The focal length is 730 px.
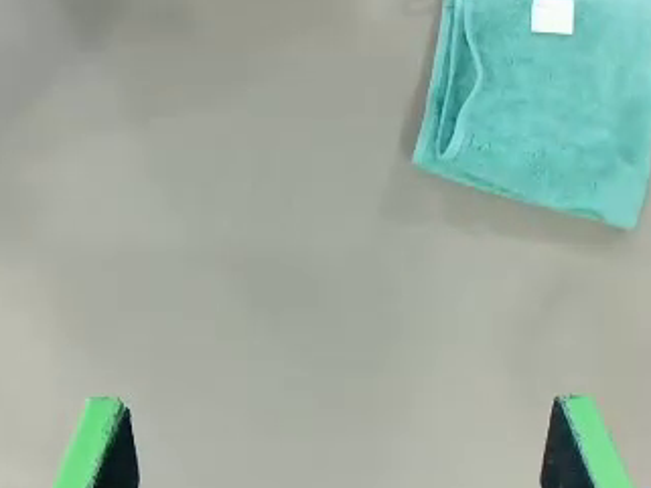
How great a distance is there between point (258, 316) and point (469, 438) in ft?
0.602

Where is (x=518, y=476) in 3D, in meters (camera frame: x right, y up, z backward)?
(0.145, -0.175, -0.521)

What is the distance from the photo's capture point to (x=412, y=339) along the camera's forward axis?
53.9cm

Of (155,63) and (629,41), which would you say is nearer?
(629,41)

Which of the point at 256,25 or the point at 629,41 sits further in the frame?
the point at 256,25

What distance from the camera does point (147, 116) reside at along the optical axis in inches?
22.77

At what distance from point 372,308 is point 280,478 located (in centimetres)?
14.9

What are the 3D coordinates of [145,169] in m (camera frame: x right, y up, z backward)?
(-0.144, 0.060, -0.575)

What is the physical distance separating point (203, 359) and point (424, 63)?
286mm

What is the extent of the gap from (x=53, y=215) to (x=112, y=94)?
11.2cm

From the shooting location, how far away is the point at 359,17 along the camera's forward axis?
1.849 ft

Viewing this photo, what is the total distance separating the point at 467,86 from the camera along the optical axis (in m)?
0.526

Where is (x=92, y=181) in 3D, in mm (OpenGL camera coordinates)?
(-191, 51, -580)

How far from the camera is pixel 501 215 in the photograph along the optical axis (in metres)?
0.538

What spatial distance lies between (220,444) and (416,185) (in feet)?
0.818

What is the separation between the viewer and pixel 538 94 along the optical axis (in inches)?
20.32

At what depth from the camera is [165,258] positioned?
22.33 inches

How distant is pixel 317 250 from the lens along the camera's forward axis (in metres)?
0.553

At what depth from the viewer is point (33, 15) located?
1.970 ft

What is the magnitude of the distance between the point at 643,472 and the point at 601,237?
7.26 inches

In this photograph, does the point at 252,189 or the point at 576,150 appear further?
the point at 252,189
